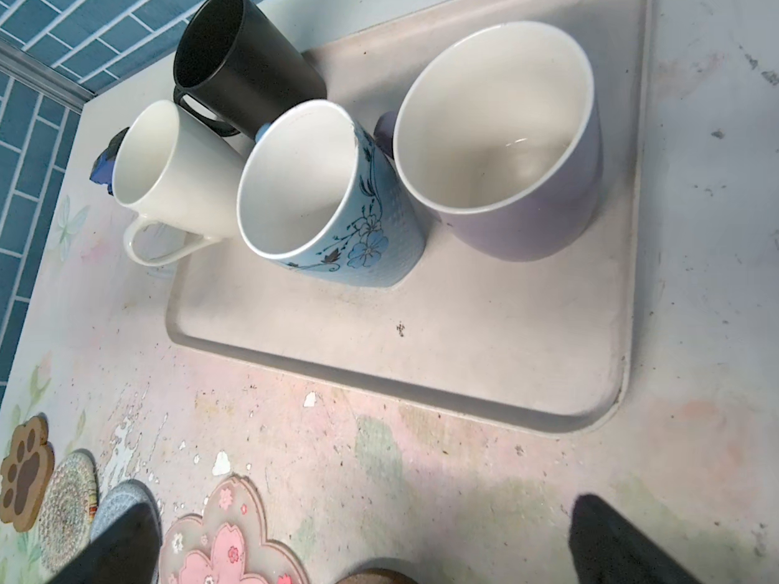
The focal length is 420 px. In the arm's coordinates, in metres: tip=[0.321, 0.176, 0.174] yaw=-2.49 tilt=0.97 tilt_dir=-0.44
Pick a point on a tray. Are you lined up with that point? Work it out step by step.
Tray: pixel (495, 342)
Where the gripper would land if lowered straight down: (528, 478)
Offset right in the image: about -0.008 m
Offset up in the image: about 0.067 m
Image right, in the arm's axes = (cos(yaw), sin(yaw)) = (cos(-2.49), sin(-2.49)) = (-0.795, -0.606)
Image up, in the arm's axes = (-sin(yaw), cos(yaw)) = (0.606, -0.795)
Move = offset right * image right + offset up * image up = -0.008 * (-0.795, -0.606) + 0.067 * (0.606, -0.795) = (0.047, -0.048) m
New position = tip + move = (0.321, 0.176) + (0.047, -0.048) = (0.368, 0.128) m
Distance to move = sqrt(0.047^2 + (-0.048)^2) = 0.067 m
Lined up (within 0.02 m)? 0.067 >= 0.02, so no
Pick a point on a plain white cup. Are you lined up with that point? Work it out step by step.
Plain white cup: pixel (176, 175)
Where the gripper would land if lowered straight down: (528, 478)
Offset right in the image: about -0.187 m
Offset up in the image: about 0.183 m
Image right, in the arm's axes = (cos(yaw), sin(yaw)) = (cos(-2.49), sin(-2.49)) = (-0.795, -0.606)
Image up, in the arm's axes = (-sin(yaw), cos(yaw)) = (0.606, -0.795)
Move = offset right * image right + offset up * image up = -0.187 * (-0.795, -0.606) + 0.183 * (0.606, -0.795) = (0.260, -0.032) m
New position = tip + move = (0.321, 0.176) + (0.260, -0.032) = (0.581, 0.144) m
Distance to move = sqrt(0.260^2 + (-0.032)^2) = 0.262 m
Lined up (within 0.02 m)? 0.262 >= 0.02, so no
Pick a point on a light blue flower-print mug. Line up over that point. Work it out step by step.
Light blue flower-print mug: pixel (334, 233)
Where the gripper would land if lowered straight down: (528, 478)
Offset right in the image: about -0.050 m
Offset up in the image: about 0.103 m
Image right, in the arm's axes = (cos(yaw), sin(yaw)) = (cos(-2.49), sin(-2.49)) = (-0.795, -0.606)
Image up, in the arm's axes = (-sin(yaw), cos(yaw)) = (0.606, -0.795)
Move = offset right * image right + offset up * image up = -0.050 * (-0.795, -0.606) + 0.103 * (0.606, -0.795) = (0.102, -0.052) m
New position = tip + move = (0.321, 0.176) + (0.102, -0.052) = (0.423, 0.124) m
Distance to move = sqrt(0.102^2 + (-0.052)^2) = 0.114 m
Lined up before the move (within 0.02 m)? 0.114 >= 0.02, so no
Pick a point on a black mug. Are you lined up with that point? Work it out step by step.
Black mug: pixel (243, 69)
Where the gripper would land if lowered straight down: (528, 478)
Offset right in the image: about -0.141 m
Offset up in the image: about 0.257 m
Image right, in the arm's axes = (cos(yaw), sin(yaw)) = (cos(-2.49), sin(-2.49)) = (-0.795, -0.606)
Image up, in the arm's axes = (-sin(yaw), cos(yaw)) = (0.606, -0.795)
Move = offset right * image right + offset up * image up = -0.141 * (-0.795, -0.606) + 0.257 * (0.606, -0.795) = (0.268, -0.119) m
New position = tip + move = (0.321, 0.176) + (0.268, -0.119) = (0.589, 0.057) m
Distance to move = sqrt(0.268^2 + (-0.119)^2) = 0.293 m
Lined up (within 0.02 m)? 0.293 >= 0.02, so no
